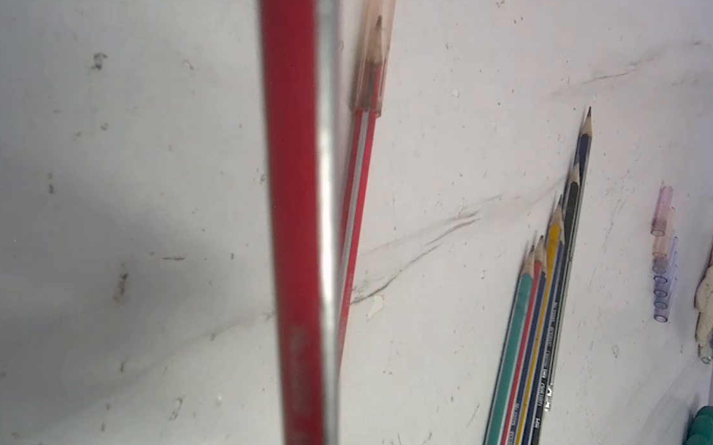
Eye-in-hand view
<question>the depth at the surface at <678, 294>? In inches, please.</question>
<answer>19.7</answer>
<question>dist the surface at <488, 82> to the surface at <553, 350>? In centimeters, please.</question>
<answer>15.6</answer>
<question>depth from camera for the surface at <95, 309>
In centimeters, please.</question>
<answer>10.3</answer>
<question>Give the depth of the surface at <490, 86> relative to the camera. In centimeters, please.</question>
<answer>22.3</answer>
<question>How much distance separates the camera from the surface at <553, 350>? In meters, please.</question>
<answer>0.272</answer>
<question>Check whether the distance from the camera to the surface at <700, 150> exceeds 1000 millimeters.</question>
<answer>Nope.</answer>
